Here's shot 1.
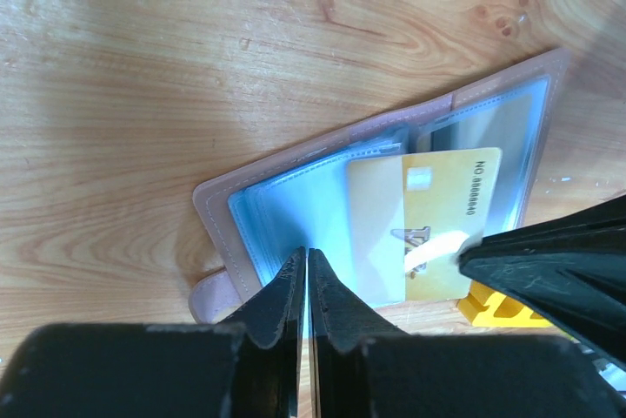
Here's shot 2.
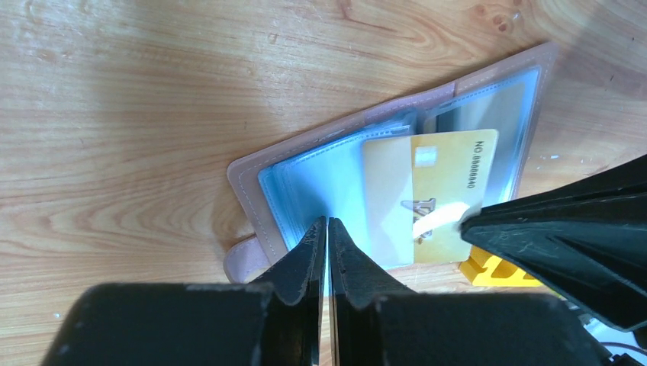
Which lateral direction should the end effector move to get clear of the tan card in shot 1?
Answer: left
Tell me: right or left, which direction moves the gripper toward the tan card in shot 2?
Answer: right
